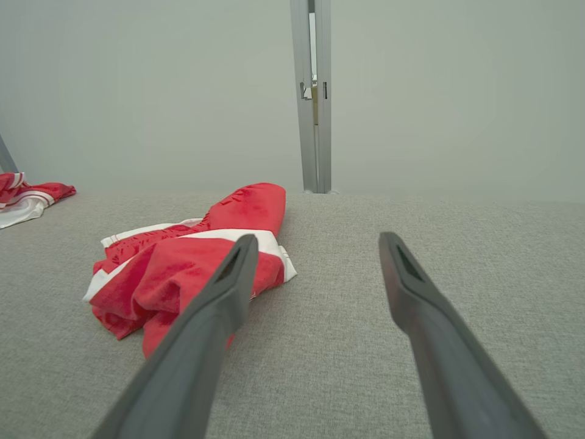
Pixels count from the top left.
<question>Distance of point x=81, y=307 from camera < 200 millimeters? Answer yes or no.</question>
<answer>no</answer>
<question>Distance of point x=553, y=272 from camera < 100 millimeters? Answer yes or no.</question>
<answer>no</answer>
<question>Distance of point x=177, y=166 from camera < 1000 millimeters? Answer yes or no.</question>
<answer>yes</answer>
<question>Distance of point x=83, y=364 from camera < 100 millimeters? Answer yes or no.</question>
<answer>no</answer>
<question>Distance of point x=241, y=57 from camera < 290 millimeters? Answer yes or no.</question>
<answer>no</answer>
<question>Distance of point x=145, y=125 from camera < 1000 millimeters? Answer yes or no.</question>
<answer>yes</answer>
